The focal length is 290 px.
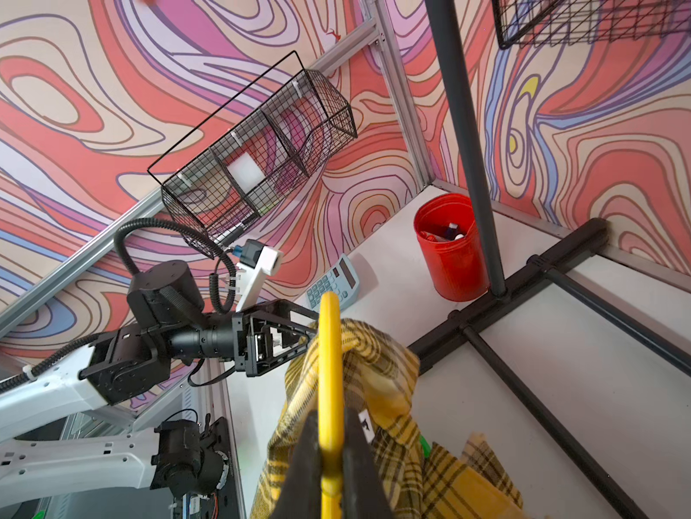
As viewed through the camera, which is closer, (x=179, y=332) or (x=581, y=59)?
(x=179, y=332)

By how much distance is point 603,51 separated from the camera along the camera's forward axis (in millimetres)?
370

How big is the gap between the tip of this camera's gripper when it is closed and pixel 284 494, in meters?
0.038

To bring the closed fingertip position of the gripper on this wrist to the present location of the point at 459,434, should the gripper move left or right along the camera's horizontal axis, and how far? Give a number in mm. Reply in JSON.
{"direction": "right", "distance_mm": 165}

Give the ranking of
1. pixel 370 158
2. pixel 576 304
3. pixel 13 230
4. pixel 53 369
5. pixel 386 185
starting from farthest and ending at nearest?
pixel 386 185 > pixel 370 158 > pixel 13 230 > pixel 576 304 > pixel 53 369

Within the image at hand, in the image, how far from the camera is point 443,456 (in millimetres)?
270

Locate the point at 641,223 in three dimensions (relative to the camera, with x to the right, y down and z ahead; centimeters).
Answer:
(44.4, -5.1, 45.2)

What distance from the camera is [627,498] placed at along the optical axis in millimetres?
298

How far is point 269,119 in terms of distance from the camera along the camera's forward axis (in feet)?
1.916

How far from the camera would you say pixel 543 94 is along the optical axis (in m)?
0.462

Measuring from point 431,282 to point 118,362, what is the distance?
0.524 meters

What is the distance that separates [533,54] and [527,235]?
11.24 inches

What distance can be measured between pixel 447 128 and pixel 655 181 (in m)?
0.383

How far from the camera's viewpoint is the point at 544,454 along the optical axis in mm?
369

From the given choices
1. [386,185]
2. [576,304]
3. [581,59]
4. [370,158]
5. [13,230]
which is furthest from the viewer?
[386,185]

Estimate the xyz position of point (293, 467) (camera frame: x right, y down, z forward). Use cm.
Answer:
(-1.2, 4.5, 6.7)

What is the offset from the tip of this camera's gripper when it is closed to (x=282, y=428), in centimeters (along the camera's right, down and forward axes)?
(-3.3, 3.8, 6.7)

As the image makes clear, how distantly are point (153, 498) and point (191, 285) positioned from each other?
1.708 ft

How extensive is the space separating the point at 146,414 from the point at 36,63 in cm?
74.0

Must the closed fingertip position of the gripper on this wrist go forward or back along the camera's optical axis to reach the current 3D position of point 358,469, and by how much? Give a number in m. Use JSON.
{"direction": "back", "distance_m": 0.027}

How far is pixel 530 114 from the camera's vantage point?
498 mm

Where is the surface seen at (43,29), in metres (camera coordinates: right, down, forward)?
(-0.457, -0.325, 0.421)

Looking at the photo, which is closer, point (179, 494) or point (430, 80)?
point (179, 494)

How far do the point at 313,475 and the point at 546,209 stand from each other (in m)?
0.668

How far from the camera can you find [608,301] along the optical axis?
44.4 cm

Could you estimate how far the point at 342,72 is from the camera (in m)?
0.642
